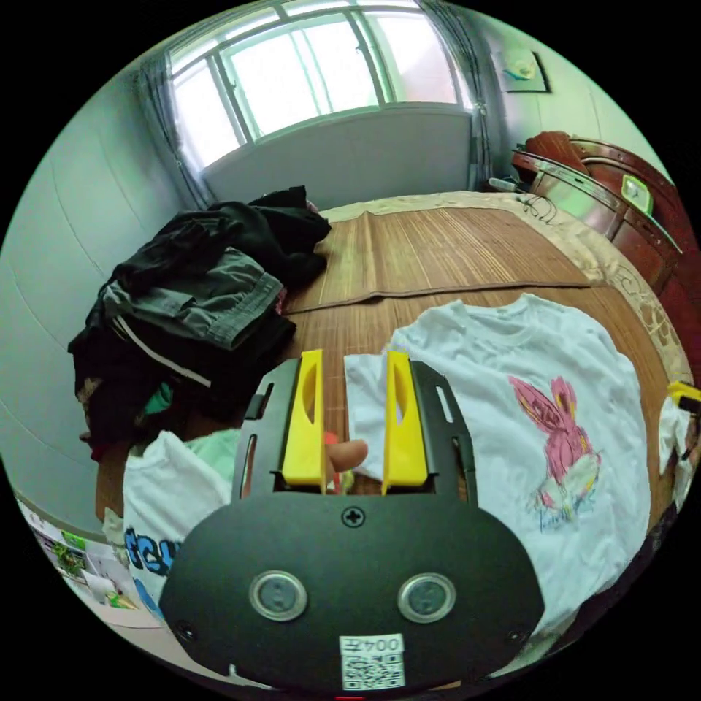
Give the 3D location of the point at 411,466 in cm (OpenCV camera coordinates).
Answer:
(2.1, 3.8, 6.4)

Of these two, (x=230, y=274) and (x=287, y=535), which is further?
(x=230, y=274)

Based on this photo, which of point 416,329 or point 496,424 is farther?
point 416,329

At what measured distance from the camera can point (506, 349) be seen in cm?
34.1

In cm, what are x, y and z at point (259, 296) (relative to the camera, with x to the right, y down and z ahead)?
(-21.5, -14.1, 43.7)

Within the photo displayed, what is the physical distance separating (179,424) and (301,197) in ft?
2.93

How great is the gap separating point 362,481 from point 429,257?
61.4 cm

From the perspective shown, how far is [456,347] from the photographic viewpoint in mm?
367

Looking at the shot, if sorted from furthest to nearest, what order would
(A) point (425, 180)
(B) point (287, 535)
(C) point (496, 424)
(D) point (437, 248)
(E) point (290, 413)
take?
(A) point (425, 180)
(D) point (437, 248)
(C) point (496, 424)
(E) point (290, 413)
(B) point (287, 535)

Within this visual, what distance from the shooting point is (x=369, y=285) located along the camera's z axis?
523mm

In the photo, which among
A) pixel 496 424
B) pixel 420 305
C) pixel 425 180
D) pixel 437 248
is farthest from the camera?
pixel 425 180

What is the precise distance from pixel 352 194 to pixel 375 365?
1789 millimetres

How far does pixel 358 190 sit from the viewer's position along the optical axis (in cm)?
143.1

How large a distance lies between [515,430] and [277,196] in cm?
102.2

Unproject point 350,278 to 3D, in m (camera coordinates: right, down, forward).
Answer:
(-0.005, -0.225, 0.568)

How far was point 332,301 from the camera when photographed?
1.725 feet

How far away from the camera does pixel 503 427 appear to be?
0.27 meters

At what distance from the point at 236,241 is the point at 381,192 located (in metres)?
1.57

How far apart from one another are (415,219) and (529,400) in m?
0.84

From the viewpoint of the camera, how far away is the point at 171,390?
35.7 cm

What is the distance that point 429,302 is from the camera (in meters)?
0.46

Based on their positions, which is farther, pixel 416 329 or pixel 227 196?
pixel 227 196

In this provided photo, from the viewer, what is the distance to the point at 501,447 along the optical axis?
0.25 meters
